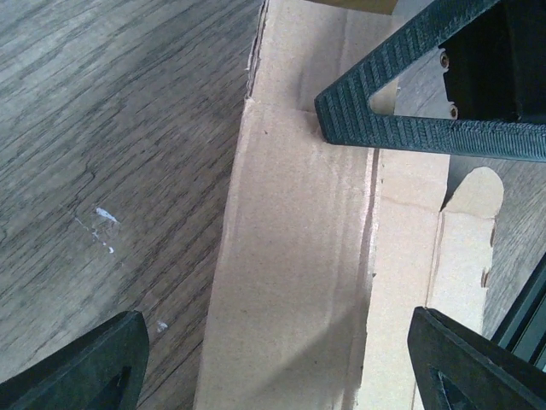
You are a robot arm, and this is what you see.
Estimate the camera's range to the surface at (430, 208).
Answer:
24.2 centimeters
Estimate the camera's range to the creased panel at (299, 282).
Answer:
9.3 centimeters
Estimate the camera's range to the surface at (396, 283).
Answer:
23.0 centimeters
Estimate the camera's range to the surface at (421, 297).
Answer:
23.8 centimeters
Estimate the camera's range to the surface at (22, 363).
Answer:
15.1 centimeters
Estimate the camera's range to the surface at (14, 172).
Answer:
15.2 centimeters
